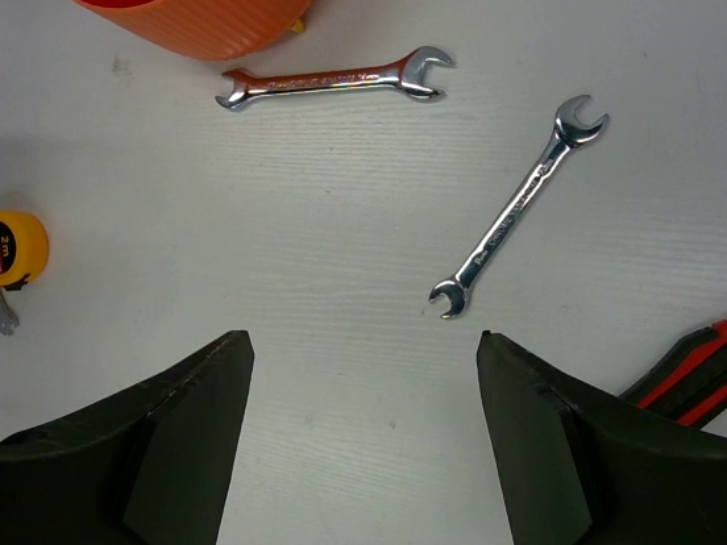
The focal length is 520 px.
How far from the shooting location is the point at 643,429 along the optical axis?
0.08 meters

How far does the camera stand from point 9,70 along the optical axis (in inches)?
15.55

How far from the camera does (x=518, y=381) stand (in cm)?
10.8

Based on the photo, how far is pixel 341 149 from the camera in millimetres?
305

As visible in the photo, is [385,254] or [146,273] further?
[146,273]

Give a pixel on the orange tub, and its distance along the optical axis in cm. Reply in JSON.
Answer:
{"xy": [210, 23], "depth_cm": 25.6}

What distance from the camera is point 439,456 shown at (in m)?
0.29

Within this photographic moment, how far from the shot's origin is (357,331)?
0.30m

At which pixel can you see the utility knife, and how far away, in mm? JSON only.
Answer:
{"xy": [709, 365], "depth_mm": 233}

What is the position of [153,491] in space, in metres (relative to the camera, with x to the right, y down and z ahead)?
(-0.034, 0.035, 0.083)

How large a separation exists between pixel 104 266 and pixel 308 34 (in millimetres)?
213

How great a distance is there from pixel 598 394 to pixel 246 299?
10.30 inches

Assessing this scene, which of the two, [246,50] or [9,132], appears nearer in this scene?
[246,50]

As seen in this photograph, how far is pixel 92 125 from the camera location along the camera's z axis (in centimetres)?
36.9

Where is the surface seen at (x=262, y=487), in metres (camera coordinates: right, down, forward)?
(-0.064, 0.137, 0.329)

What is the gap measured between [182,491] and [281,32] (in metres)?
0.26

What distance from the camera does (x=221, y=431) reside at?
0.12 meters

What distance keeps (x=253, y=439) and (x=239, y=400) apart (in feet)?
0.69

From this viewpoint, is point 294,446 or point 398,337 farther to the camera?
point 294,446
